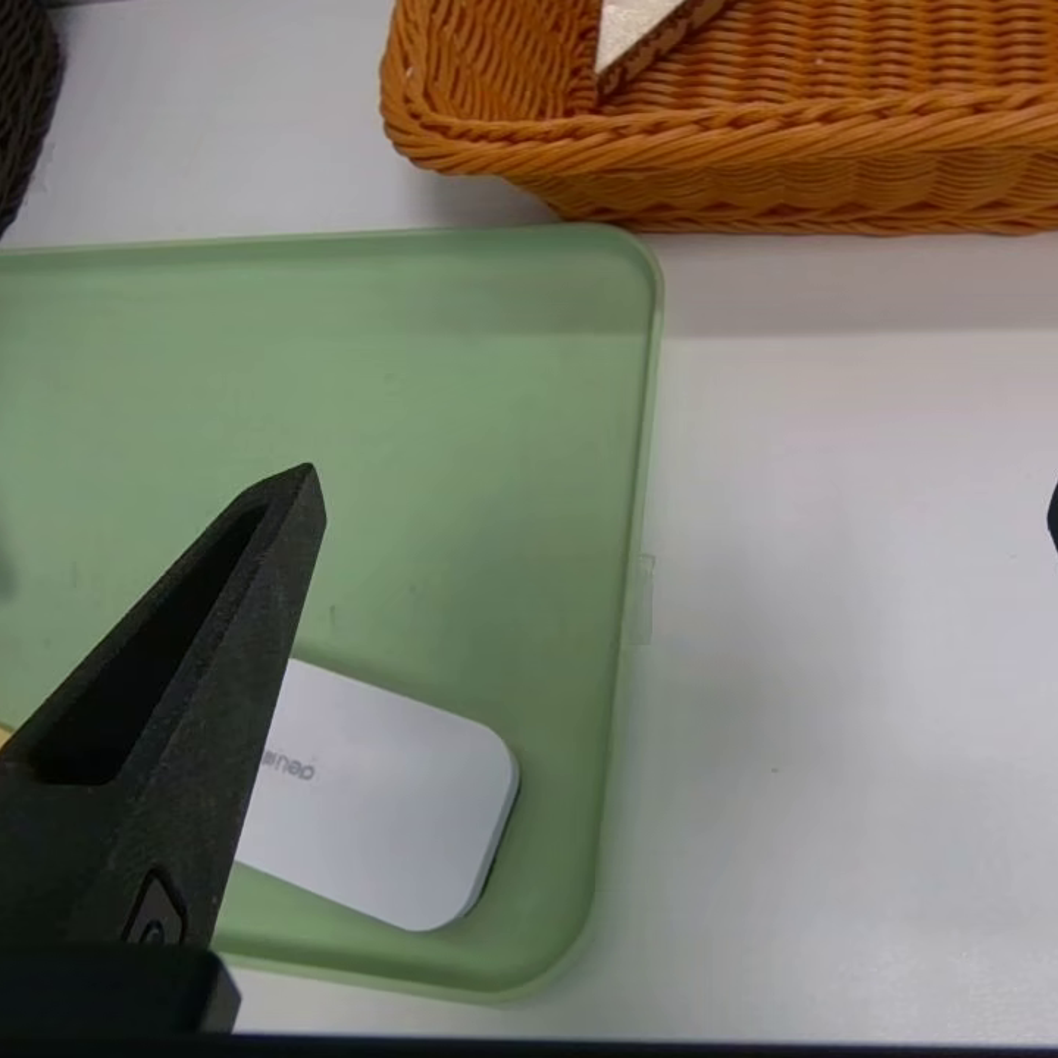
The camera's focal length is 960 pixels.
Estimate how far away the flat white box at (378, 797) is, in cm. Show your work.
Real size ≈ 6.0 cm
Edge pixels: (340, 904), (413, 701)
Size in the image = √((413 - 340)² + (904 - 701)²) = 216 px
Distance = focal length · real size / size in the image = 960 · 6.0 / 216 = 26.7 cm
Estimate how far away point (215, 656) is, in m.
0.085
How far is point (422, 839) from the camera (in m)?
0.273
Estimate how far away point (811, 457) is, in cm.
32.5
